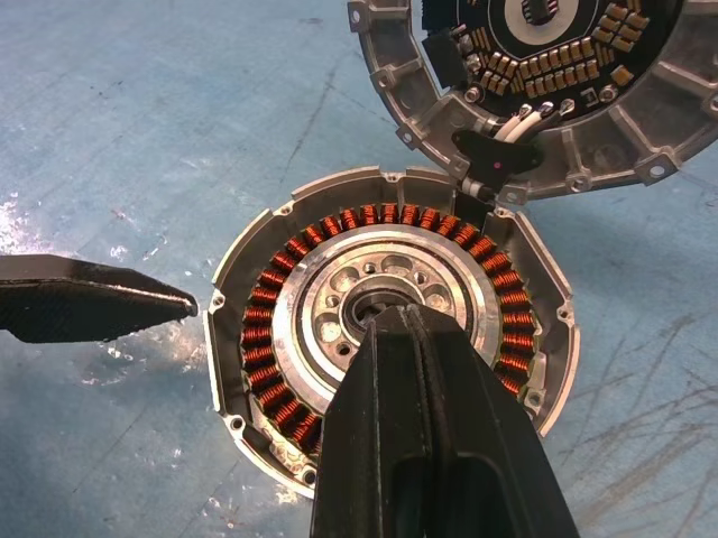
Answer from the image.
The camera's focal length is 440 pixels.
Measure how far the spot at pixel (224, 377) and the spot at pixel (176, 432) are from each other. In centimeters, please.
4.5

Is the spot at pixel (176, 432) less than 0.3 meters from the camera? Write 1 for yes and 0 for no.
1

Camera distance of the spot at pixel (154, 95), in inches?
8.8

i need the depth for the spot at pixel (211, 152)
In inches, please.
7.9

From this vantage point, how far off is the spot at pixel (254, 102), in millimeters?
213

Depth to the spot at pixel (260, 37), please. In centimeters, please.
23.7

